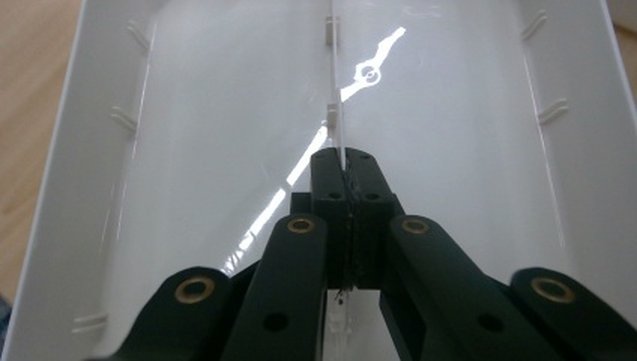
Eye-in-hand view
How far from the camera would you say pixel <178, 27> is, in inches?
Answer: About 7.7in.
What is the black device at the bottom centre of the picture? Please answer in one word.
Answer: Gripper
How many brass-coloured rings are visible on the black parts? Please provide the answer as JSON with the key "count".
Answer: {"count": 4}
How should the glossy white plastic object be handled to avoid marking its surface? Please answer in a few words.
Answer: Grip gently and avoid scraping.
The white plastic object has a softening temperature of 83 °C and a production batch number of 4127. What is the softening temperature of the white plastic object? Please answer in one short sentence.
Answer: The softening temperature of the white plastic object is 83 °C.
